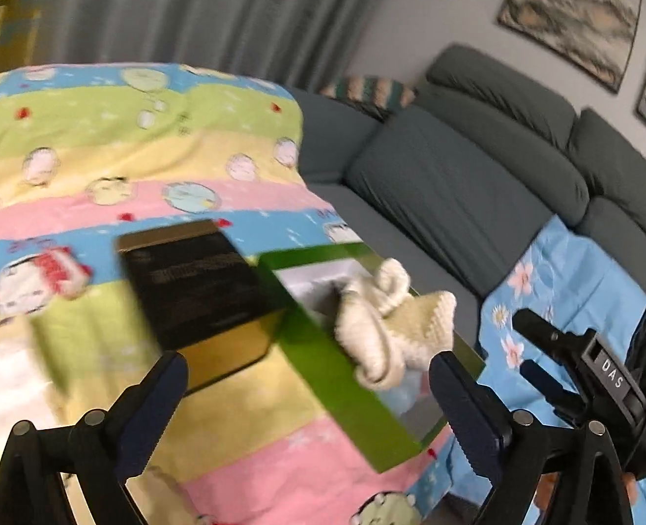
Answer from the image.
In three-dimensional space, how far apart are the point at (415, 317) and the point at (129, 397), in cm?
About 25.6 cm apart.
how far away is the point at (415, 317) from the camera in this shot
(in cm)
Somewhere near 27.9 cm.
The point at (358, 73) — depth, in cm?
I'd say 125.9 cm.
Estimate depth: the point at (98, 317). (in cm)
It's roughly 25.8 cm from the lens.
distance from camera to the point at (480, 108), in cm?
The camera is 80.6 cm from the point at (480, 108).
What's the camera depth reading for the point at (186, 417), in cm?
23.0 cm from the camera.
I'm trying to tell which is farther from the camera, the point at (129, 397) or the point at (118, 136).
The point at (118, 136), I'd say.
